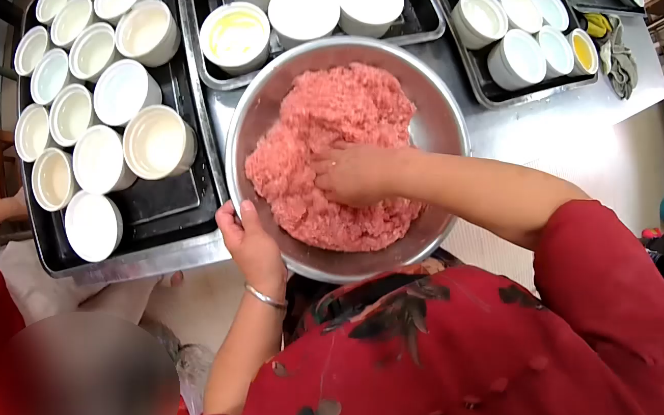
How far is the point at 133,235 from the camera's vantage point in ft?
1.415

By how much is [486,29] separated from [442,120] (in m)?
0.187

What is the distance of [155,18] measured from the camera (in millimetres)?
344

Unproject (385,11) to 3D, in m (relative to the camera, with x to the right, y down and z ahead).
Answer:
(0.080, -0.271, 0.374)

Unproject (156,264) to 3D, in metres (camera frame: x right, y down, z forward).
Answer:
(-0.272, 0.097, 0.435)

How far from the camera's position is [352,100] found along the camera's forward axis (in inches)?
15.58

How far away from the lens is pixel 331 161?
389mm

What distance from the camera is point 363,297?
33.5cm

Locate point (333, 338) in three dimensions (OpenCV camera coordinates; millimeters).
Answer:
(3, 112, 250)

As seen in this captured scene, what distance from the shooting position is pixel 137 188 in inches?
16.78

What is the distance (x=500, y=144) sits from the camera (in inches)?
19.96

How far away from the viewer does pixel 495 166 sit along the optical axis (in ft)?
0.867

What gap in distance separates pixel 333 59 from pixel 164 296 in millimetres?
1378

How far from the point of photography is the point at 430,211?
444 millimetres

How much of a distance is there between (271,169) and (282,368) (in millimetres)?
241
